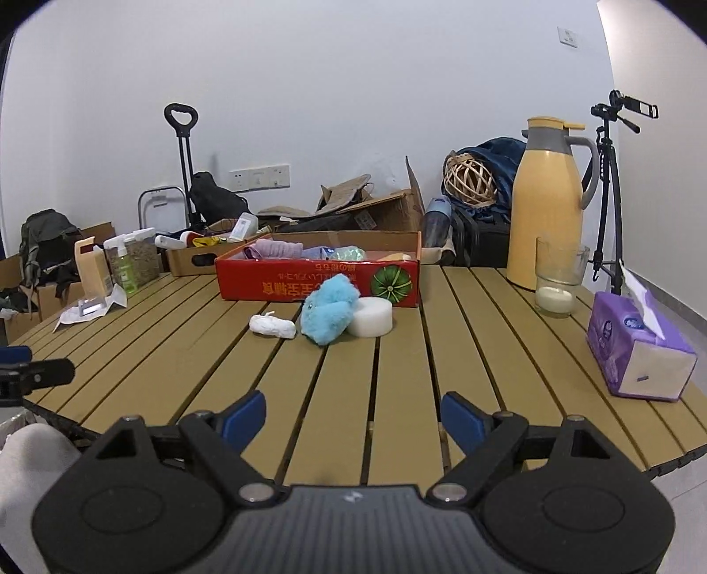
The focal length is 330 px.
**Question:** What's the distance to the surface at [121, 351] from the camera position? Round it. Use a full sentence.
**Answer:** The distance between the lens and the surface at [121, 351] is 38cm.

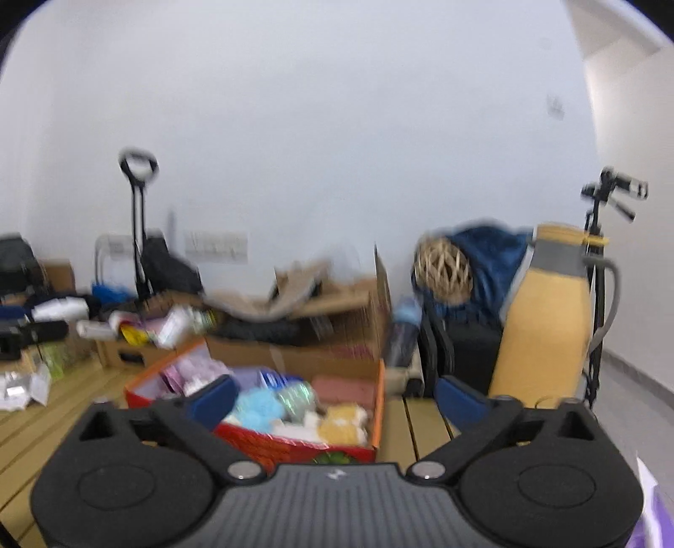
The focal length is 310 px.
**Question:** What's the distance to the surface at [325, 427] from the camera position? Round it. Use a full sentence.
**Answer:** The distance between the lens and the surface at [325, 427] is 34cm.

